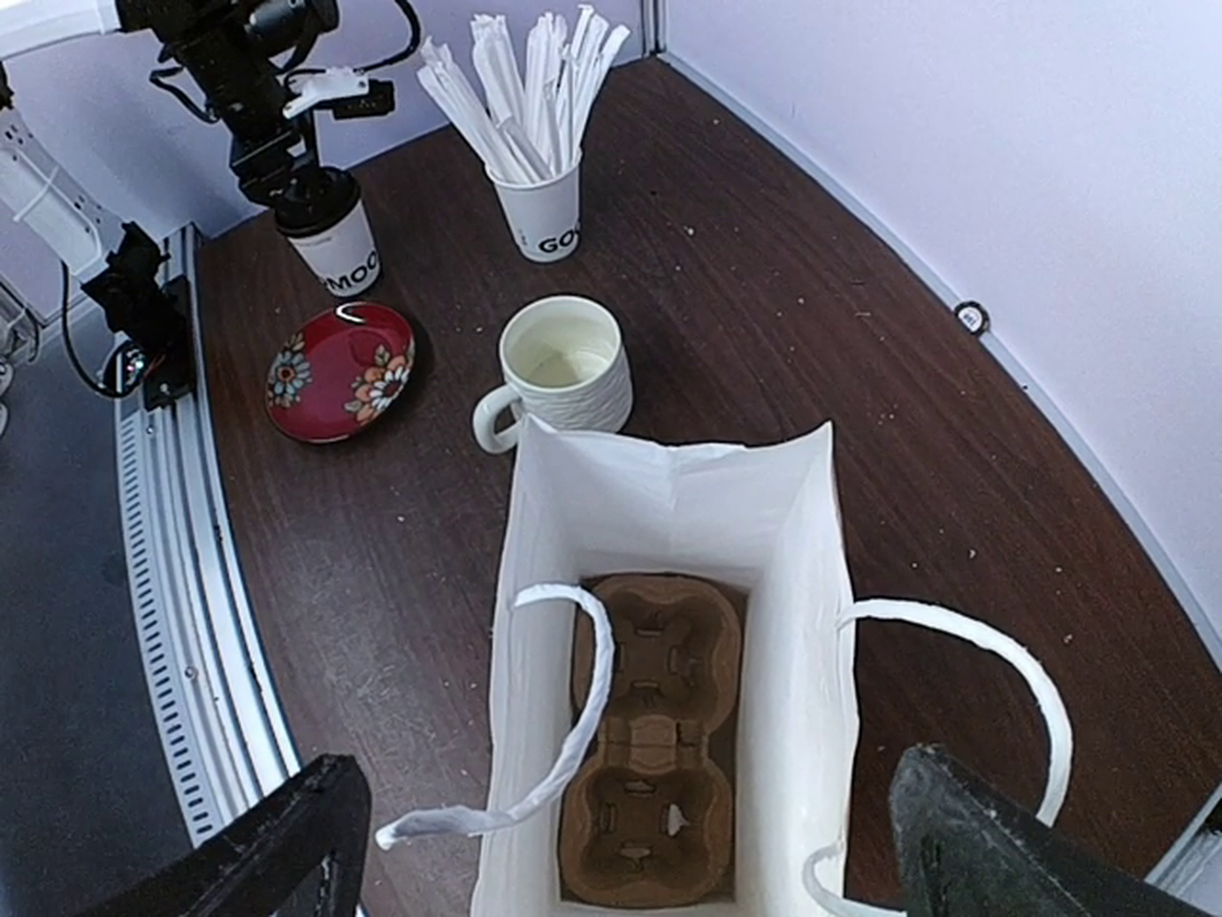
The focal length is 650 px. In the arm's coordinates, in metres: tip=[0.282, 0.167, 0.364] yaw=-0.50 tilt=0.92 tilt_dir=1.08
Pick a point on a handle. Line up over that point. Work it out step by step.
Handle: at (493, 402)
Spot straight below the gripper: (644, 787)
Offset right in the image: about -0.103 m
Offset up in the image: about 0.263 m
Image right, in the arm's axes = (cos(yaw), sin(yaw)) = (cos(-0.50), sin(-0.50)) = (0.878, -0.479)
Image up, in the arm's axes = (-sin(yaw), cos(yaw)) = (0.479, 0.878)
Move = offset right * image right + offset up * image up = -0.103 * (0.878, -0.479) + 0.263 * (0.479, 0.878) = (0.036, 0.280) m
New position = tip + move = (0.282, 0.167) + (0.036, 0.280) = (0.318, 0.447) m
Distance to move = sqrt(0.036^2 + 0.280^2) = 0.282 m
Lined up before moving (within 0.02 m)? 0.282 >= 0.02, so no
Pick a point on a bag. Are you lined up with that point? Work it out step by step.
Bag: at (604, 505)
Spot straight below the gripper: (644, 787)
Offset right in the image: about -0.014 m
Offset up in the image: about 0.121 m
Image right, in the arm's axes = (cos(yaw), sin(yaw)) = (cos(-0.50), sin(-0.50)) = (0.878, -0.479)
Image up, in the arm's axes = (-sin(yaw), cos(yaw)) = (0.479, 0.878)
Move = offset right * image right + offset up * image up = -0.014 * (0.878, -0.479) + 0.121 * (0.479, 0.878) = (0.046, 0.113) m
New position = tip + move = (0.282, 0.167) + (0.046, 0.113) = (0.328, 0.280) m
Distance to move = sqrt(0.046^2 + 0.113^2) = 0.122 m
Lined up (within 0.02 m)? 0.122 >= 0.02, so no
